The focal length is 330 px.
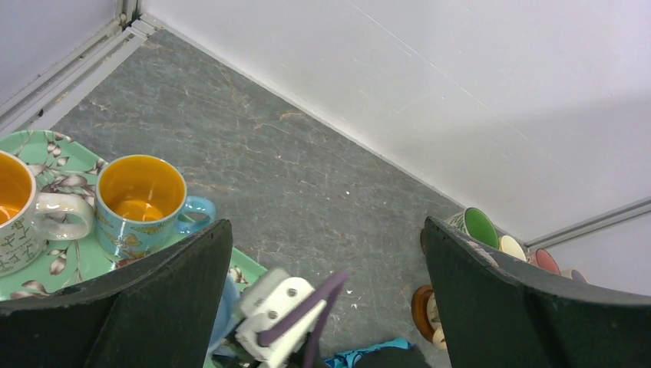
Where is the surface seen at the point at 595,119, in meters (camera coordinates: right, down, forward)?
(0.540, -0.135, 0.670)

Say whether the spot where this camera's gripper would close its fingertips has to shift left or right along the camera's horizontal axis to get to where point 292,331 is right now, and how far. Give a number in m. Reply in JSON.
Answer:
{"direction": "left", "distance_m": 0.021}

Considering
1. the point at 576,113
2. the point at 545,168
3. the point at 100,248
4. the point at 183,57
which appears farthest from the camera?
the point at 545,168

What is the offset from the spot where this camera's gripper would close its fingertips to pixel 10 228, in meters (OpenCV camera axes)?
(-0.276, 0.019, 0.136)

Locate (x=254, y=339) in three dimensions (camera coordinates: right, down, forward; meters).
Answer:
(-0.044, 0.089, 0.191)

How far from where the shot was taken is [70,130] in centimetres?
45.2

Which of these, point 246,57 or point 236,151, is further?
point 246,57

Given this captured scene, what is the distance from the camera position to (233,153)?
0.578m

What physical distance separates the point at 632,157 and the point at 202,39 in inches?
37.64

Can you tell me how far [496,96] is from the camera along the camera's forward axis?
2.183ft

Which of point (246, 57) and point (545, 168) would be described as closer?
point (246, 57)

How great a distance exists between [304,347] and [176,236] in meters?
0.266

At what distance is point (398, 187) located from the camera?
0.781m

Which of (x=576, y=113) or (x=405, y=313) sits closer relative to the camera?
(x=405, y=313)

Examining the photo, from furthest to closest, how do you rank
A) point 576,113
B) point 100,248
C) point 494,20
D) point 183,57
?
point 576,113
point 183,57
point 494,20
point 100,248

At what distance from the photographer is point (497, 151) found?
769 millimetres

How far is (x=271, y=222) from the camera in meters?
0.552

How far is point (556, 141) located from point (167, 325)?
84.4 centimetres

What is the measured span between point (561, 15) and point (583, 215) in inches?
22.84

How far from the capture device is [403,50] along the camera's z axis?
0.623 meters

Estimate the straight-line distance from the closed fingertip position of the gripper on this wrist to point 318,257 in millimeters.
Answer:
433

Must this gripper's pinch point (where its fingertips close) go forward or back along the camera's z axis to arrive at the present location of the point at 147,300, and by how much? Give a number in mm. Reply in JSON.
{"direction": "back", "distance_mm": 69}

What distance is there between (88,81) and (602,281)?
1.168 m

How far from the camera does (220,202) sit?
0.520 metres

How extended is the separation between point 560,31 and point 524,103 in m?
0.145

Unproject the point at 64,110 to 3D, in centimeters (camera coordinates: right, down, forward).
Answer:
(-37.6, -10.5, 46.3)

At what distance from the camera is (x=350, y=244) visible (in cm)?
61.8
